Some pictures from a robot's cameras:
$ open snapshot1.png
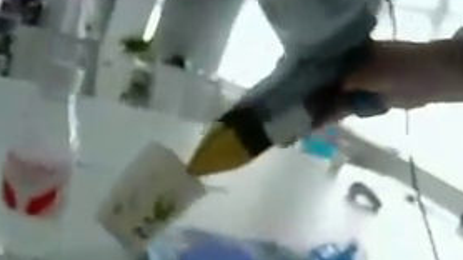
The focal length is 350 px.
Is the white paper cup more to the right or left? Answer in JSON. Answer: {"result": "left"}
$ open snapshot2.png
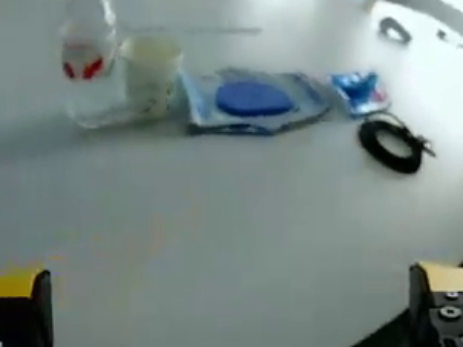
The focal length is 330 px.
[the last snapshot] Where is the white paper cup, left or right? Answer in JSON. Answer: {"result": "left"}
